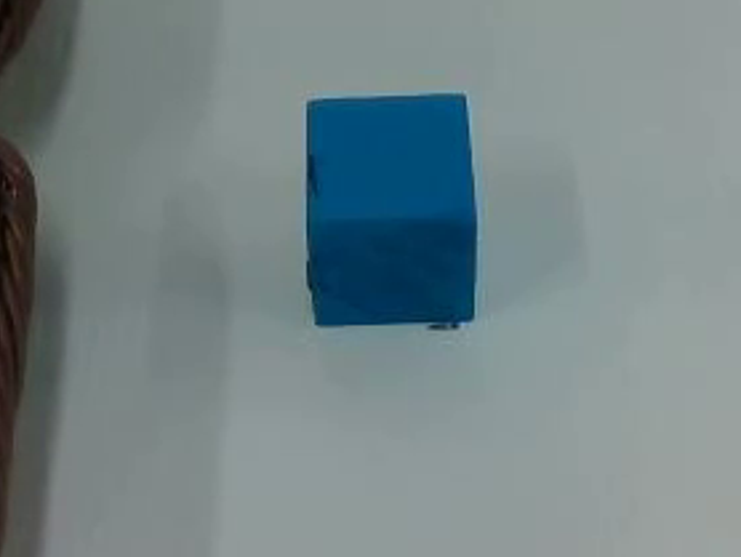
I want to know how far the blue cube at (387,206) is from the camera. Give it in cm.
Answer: 45.3 cm
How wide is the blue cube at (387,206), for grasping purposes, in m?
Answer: 0.047 m
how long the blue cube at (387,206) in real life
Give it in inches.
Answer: 2.7 in
